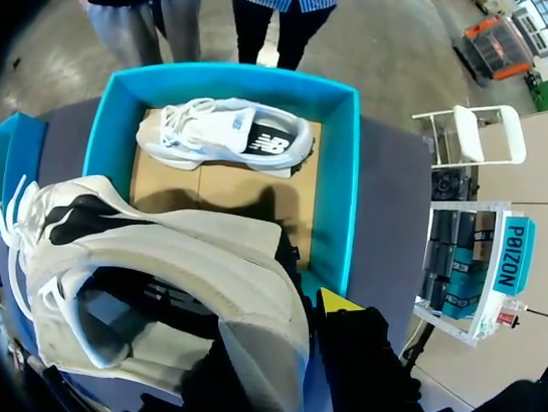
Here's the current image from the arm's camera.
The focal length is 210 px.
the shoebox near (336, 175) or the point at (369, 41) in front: shoebox near (336, 175)
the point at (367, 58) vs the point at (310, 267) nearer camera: point at (310, 267)
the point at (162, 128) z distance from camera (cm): 26.0
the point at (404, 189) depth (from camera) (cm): 41.8
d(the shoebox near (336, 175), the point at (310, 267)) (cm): 17.7
